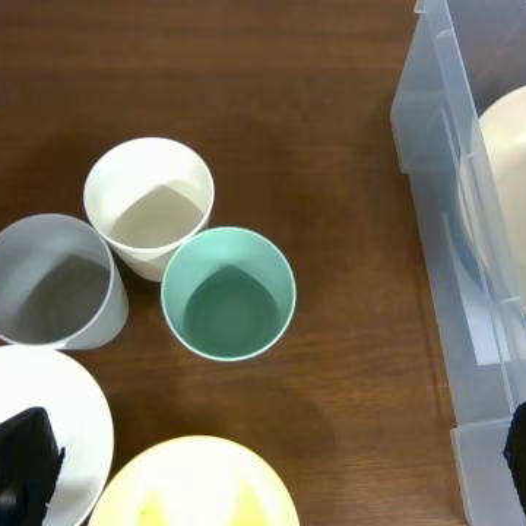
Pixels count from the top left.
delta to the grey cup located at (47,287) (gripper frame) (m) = 0.164 to the left, 0.084 down and 0.212 forward
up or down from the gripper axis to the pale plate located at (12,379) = down
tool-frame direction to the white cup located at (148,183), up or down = down
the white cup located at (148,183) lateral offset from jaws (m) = 0.096 to the left
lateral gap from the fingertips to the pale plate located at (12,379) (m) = 0.170 to the left
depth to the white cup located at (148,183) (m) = 0.330
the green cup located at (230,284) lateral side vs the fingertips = left
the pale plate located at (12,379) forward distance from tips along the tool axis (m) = 0.160
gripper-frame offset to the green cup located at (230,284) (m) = 0.041 to the left, 0.091 down and 0.231 forward
